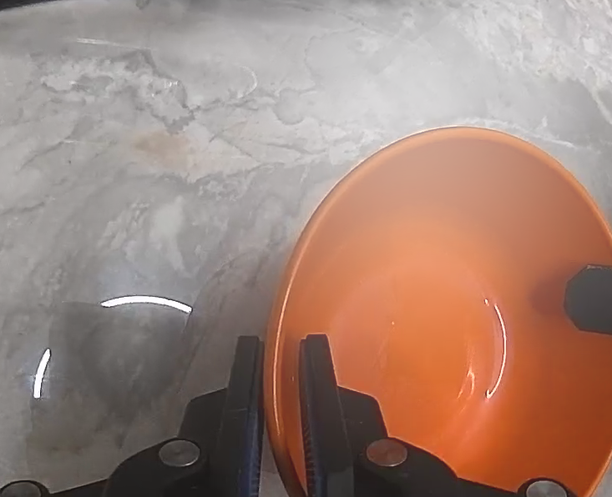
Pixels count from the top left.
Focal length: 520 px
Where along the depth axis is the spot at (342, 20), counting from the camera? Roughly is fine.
8 in

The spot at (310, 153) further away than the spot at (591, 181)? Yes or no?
No

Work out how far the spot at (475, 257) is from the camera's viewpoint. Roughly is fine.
6 in

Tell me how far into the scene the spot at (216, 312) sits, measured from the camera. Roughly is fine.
6 in

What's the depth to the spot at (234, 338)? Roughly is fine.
6 in

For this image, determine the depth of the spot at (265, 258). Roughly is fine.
7 in

